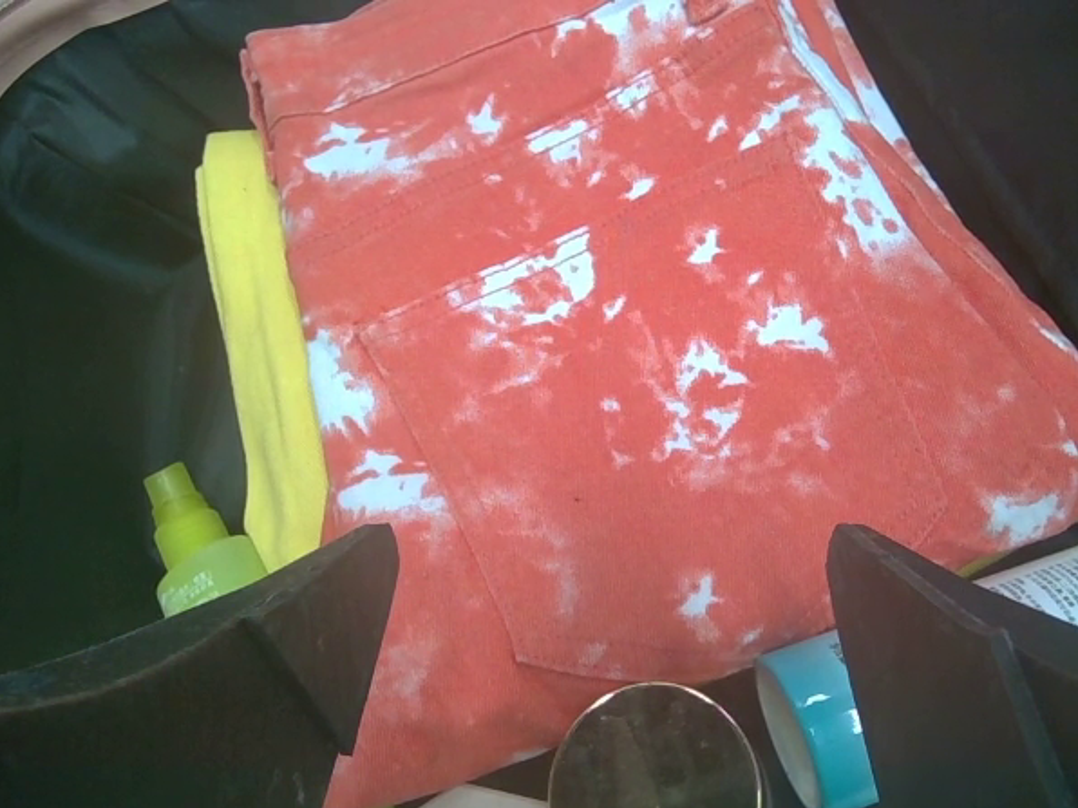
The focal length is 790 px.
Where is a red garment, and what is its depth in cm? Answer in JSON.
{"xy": [679, 344], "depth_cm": 24.7}
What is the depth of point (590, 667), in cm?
21.4
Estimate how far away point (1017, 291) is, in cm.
23.8
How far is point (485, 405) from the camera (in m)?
0.250
